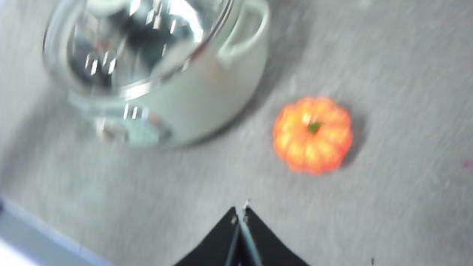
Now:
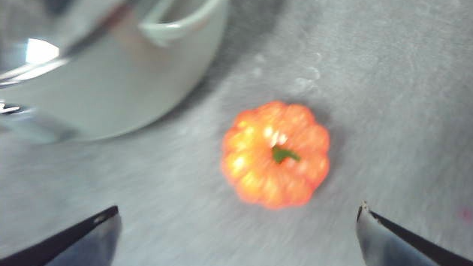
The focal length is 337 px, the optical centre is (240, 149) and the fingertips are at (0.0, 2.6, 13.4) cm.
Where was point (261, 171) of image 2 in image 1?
[302, 142]
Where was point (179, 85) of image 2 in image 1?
[237, 100]
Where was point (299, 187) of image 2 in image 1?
[331, 149]
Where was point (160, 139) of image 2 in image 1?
[225, 142]
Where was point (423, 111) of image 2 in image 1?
[421, 98]
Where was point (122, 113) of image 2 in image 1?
[202, 116]
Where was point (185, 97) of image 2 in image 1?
[241, 111]
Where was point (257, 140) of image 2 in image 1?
[296, 122]
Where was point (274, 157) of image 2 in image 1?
[310, 130]
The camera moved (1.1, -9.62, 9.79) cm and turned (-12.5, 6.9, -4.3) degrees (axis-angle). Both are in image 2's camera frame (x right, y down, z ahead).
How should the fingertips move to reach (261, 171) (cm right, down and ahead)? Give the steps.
In image 1: (302, 142)
Lens distortion: small
Corrected for the turn = (302, 142) rotated by (12.5, -6.9, 4.3) degrees = (265, 71)
Shift in y = 71 - 171 = -100 px
Pixels from centre = 71 - 149 = -78 px
Depth = (focal length × move down - pixels from centre × move ahead) / shift = (337 × (-9.62) - (-78) × 9.79) / (-100) = (-3241.94 - (-763.62)) / (-100) = -2478.32 / (-100) = 24.8 cm
Right of the camera = (x - centre x) × depth / focal length = (261 - 240) × 24.8 / 337 = 1.5 cm
Down from the camera = (y - centre y) × depth / focal length = (171 - 149) × 24.8 / 337 = 1.6 cm
Offset = (right, down, depth) - fingertips = (1.5, 1.6, 24.8) - (0.0, 2.6, 13.4) = (1.5, -1.0, 11.4) cm
Between the fingers? no
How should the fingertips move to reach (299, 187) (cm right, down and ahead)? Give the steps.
In image 1: (331, 149)
Lens distortion: small
Corrected for the turn = (331, 149) rotated by (12.5, -6.9, 4.3) degrees = (293, 81)
Shift in y = 81 - 187 = -106 px
Pixels from centre = 81 - 149 = -68 px
Depth = (focal length × move down - pixels from centre × move ahead) / shift = (337 × (-9.62) - (-68) × 9.79) / (-106) = (-3241.94 - (-665.72)) / (-106) = -2576.22 / (-106) = 24.3 cm
Right of the camera = (x - centre x) × depth / focal length = (299 - 240) × 24.3 / 337 = 4.3 cm
Down from the camera = (y - centre y) × depth / focal length = (187 - 149) × 24.3 / 337 = 2.7 cm
Offset = (right, down, depth) - fingertips = (4.3, 2.7, 24.3) - (0.0, 2.6, 13.4) = (4.3, 0.1, 10.9) cm
Between the fingers? no
